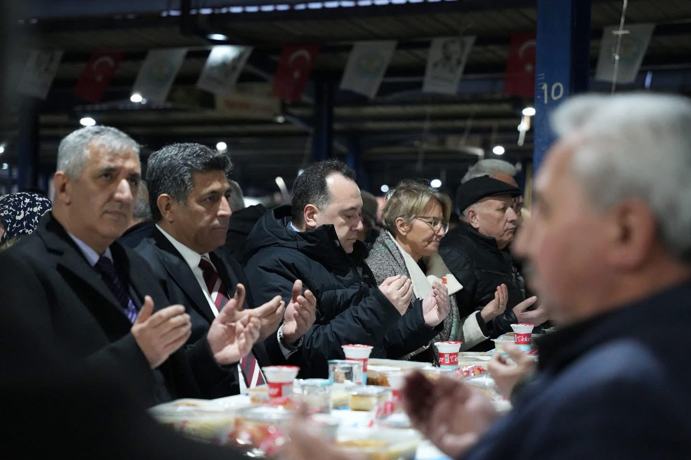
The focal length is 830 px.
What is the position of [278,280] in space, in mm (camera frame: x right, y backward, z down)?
(-327, -4045, 249)

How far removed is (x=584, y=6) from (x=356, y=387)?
3968mm

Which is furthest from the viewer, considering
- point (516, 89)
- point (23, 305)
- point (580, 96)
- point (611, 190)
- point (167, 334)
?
point (516, 89)

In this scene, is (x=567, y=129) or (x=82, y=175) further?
(x=82, y=175)

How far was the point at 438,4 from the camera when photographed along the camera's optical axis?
8127 millimetres

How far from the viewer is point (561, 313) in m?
1.26

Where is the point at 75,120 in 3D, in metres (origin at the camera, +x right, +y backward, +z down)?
(-6.01, -18.47, -2.43)

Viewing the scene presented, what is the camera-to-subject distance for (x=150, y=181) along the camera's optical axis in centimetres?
377

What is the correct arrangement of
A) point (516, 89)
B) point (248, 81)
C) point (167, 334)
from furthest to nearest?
point (248, 81)
point (516, 89)
point (167, 334)

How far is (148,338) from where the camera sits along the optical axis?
2454 mm

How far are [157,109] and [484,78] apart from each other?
7.86 meters

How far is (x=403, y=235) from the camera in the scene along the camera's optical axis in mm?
5023

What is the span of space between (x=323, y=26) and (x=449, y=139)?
9.28 meters

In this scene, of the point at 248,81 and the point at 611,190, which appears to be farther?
the point at 248,81

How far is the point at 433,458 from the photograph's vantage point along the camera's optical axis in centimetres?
203

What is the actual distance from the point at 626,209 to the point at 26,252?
2.04 m

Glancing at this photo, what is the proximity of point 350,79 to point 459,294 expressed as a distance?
5.19 metres

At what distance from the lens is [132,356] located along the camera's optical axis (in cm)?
243

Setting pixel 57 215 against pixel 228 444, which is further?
pixel 57 215

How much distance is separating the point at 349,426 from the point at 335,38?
8.21m

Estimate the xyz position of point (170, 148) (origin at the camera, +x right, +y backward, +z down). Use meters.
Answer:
(-0.79, -3.73, -0.37)

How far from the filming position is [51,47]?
36.8 feet

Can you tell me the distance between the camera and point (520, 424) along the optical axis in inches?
46.7
